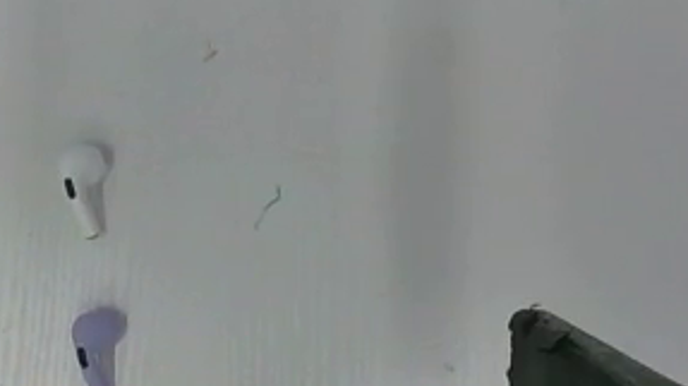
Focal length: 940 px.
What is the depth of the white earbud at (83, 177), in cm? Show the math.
Physical size ≈ 3.2 cm
Edges: (83, 145), (83, 233)
Size in pixels = 233 - 145 = 88 px
Depth = focal length · physical size / size in pixels = 940 · 3.2 / 88 = 34.2 cm
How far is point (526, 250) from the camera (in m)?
0.322
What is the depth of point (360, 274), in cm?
32.8
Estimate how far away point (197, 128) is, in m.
0.336
